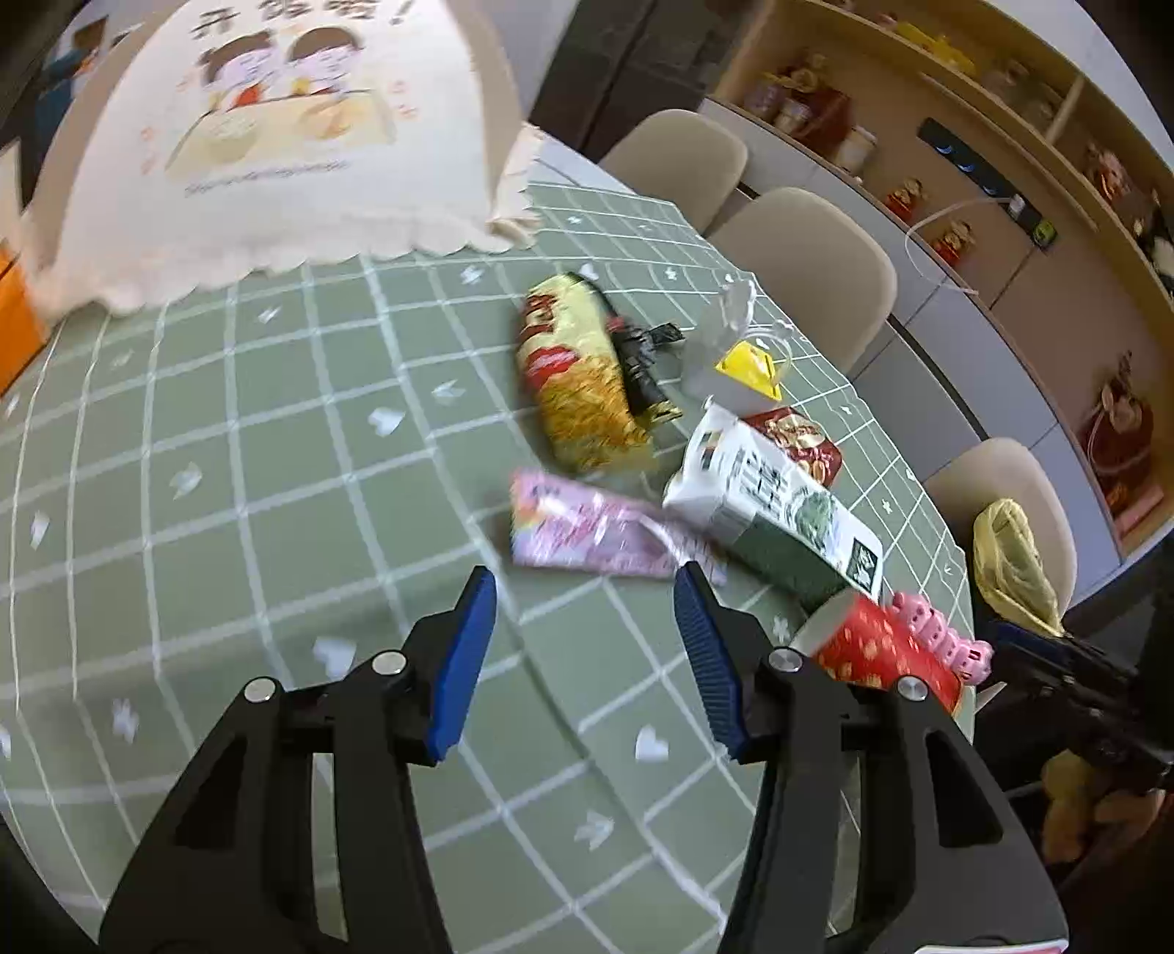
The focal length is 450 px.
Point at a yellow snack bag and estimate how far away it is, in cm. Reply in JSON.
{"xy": [580, 382], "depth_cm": 21.2}
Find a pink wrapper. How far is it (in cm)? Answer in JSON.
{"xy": [588, 533], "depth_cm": 18.6}
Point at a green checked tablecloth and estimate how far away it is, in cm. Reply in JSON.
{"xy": [257, 514], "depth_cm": 14.4}
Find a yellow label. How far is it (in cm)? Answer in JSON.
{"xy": [749, 360], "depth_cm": 28.8}
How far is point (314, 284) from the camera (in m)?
0.220
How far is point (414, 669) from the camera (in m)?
0.074
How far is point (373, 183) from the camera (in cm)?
24.3
